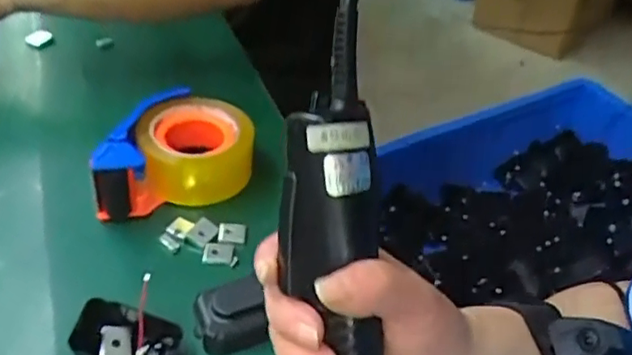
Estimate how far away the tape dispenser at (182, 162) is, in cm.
55.3
